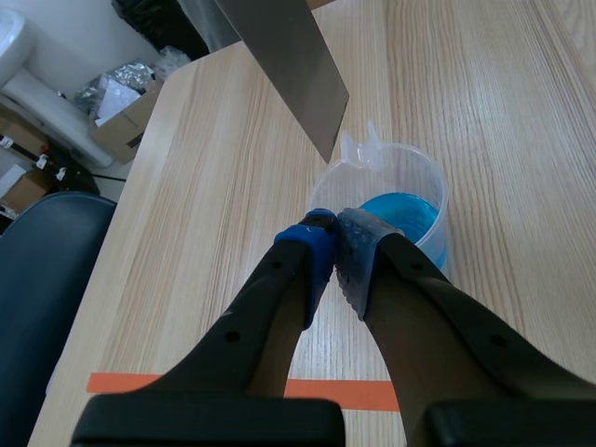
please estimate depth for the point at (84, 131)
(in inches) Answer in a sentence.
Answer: The camera's distance to the point at (84, 131) comes out to 80.4 inches.
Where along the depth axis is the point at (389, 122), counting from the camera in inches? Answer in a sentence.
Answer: By my estimate, the point at (389, 122) is 15.1 inches from the camera.
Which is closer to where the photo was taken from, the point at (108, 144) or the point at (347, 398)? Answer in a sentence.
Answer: Of the point at (108, 144) and the point at (347, 398), the camera is closer to the point at (347, 398).
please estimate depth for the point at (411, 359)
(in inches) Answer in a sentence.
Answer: The point at (411, 359) is at a depth of 3.3 inches.
